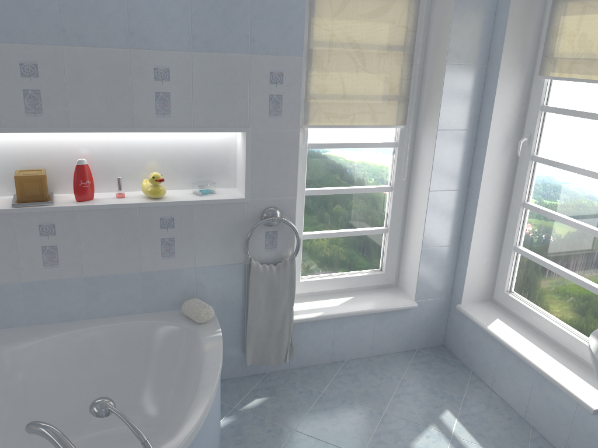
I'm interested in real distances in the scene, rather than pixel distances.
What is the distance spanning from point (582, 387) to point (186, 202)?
1965mm

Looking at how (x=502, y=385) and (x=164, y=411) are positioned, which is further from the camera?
(x=502, y=385)

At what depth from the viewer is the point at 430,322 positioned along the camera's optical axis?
3.12 m

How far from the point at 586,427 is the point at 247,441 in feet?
4.85

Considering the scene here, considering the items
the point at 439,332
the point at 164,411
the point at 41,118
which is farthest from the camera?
the point at 439,332

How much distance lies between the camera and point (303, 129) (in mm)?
2635

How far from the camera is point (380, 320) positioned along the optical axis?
2.99 metres

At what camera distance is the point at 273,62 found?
233 centimetres

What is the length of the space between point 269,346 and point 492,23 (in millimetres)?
2009

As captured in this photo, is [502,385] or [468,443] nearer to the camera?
[468,443]

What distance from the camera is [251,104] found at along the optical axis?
2.36 metres

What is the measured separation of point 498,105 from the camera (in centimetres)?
267

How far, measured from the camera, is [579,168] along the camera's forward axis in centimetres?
243

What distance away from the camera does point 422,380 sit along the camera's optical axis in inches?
112

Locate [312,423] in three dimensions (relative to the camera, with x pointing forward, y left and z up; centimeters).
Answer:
(248, -6, -96)

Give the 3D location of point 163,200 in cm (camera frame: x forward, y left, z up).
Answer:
(239, 63, 11)

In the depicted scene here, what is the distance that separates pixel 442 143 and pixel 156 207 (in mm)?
1510

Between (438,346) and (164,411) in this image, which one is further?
(438,346)

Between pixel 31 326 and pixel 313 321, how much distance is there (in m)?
1.39

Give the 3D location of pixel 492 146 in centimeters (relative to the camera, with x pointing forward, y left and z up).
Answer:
(274, -102, 41)

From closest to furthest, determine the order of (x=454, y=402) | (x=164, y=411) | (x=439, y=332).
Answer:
(x=164, y=411) → (x=454, y=402) → (x=439, y=332)

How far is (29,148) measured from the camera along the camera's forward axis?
2295 mm

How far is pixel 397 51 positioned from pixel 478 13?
1.40ft
